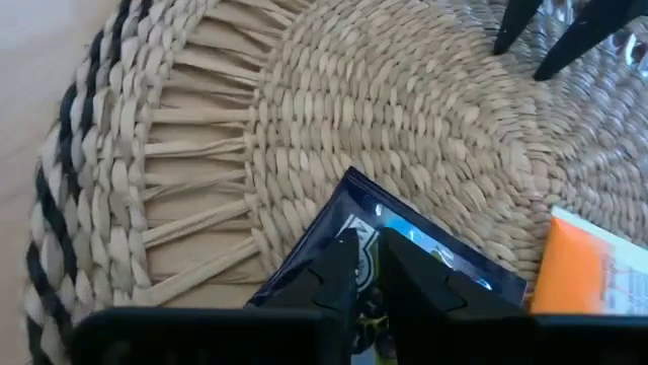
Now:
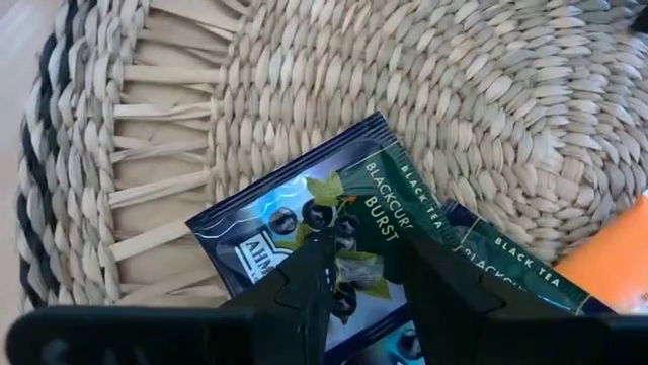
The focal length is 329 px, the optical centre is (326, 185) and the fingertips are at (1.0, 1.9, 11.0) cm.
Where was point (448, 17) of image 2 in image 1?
[422, 68]
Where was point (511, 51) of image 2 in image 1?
[470, 90]
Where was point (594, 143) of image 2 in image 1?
[546, 148]
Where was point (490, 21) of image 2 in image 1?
[450, 71]
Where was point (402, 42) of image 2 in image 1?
[395, 85]
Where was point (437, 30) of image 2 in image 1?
[417, 77]
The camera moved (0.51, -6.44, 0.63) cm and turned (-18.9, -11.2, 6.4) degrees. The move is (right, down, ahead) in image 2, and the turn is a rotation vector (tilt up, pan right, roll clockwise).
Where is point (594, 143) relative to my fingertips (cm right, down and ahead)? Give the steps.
In image 1: (546, 148)
Lens distortion: small
Corrected for the turn = (546, 148) rotated by (18.9, 11.2, -6.4) degrees = (679, -29)
Shift in y = -29 - 143 = -172 px
Pixels from centre = -29 - 185 = -214 px
Depth = (focal length * move down - pixels from centre * move ahead) / shift = (329 * (-6.44) - (-214) * 0.63) / (-172) = (-2118.76 - (-134.82)) / (-172) = -1983.94 / (-172) = 11.5 cm
Right of the camera = (x - centre x) * depth / focal length = (594 - 326) * 11.5 / 329 = 9.4 cm
Down from the camera = (y - centre y) * depth / focal length = (143 - 185) * 11.5 / 329 = -1.5 cm
Offset = (right, down, depth) - fingertips = (9.4, -1.5, 11.5) - (1.0, 1.9, 11.0) = (8.4, -3.4, 0.5) cm
Between the fingers? no
